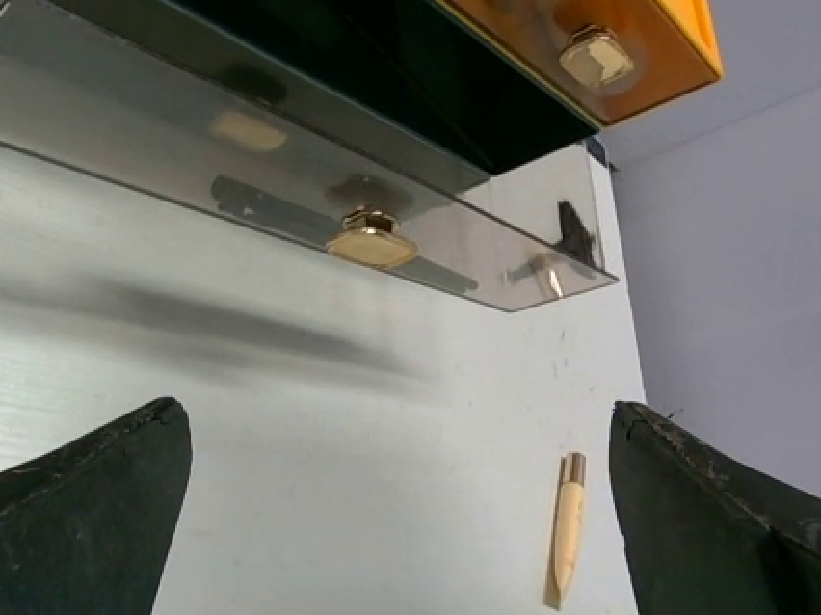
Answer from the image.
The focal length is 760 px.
- From which side should air be blown at the thin dark stick at (261, 201) to move it away from the photo's middle, left or right?
- right
- Relative to the thin dark stick at (261, 201), is a leftward gripper move in the camera view a move away from or toward it?
- toward
